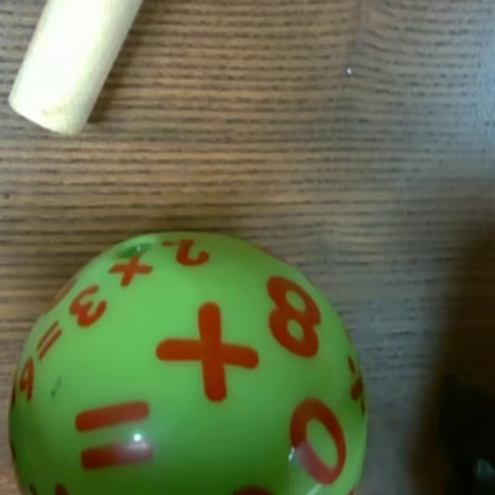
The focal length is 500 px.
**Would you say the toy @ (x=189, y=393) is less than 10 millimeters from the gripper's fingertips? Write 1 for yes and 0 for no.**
0

